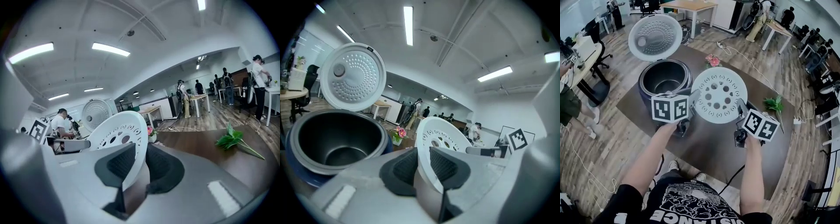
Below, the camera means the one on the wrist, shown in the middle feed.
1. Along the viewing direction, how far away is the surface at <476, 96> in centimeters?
About 289 cm.
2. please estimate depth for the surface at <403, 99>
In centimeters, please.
About 512 cm.
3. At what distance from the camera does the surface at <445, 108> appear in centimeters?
About 520 cm.
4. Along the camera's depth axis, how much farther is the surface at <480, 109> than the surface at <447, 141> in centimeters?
About 250 cm.
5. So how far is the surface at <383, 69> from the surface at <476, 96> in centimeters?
About 414 cm.
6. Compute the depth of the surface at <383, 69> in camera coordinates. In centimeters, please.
About 23 cm.
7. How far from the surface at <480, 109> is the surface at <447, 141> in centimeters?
About 379 cm.
